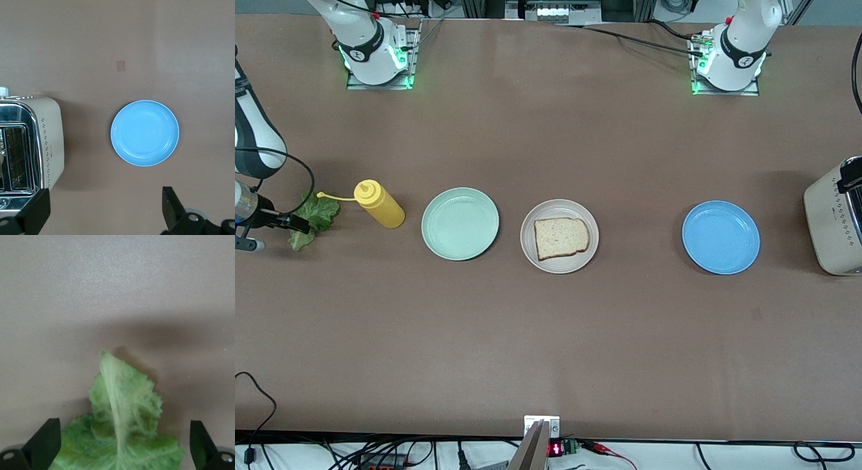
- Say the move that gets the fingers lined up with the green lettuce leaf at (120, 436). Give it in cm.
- Left 0.6 cm, down 1.5 cm.
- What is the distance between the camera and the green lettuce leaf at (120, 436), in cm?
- 17.6 cm.
